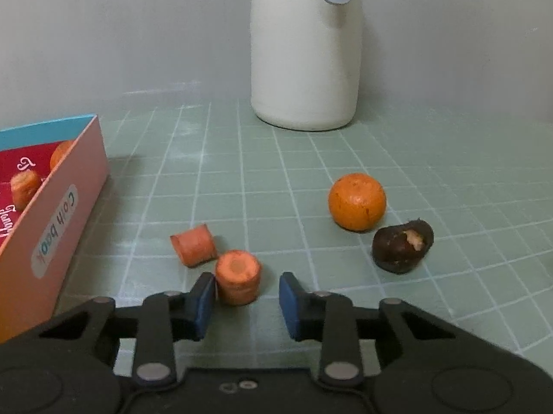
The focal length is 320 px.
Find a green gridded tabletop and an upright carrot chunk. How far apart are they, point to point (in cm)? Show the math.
Green gridded tabletop: pixel (450, 299), depth ≈ 15.4 cm
Upright carrot chunk: pixel (238, 277), depth ≈ 14.9 cm
Difference in the image plane ≈ 12.4 cm
Depth difference = 15.4 - 14.9 = 0.5 cm
Straight-line distance = sqrt(difference in the image plane^2 + depth difference^2) = sqrt(12.4^2 + 0.5^2) = 12.4 cm
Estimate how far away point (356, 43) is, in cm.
29.8
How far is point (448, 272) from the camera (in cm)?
17.1
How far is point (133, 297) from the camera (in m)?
0.164
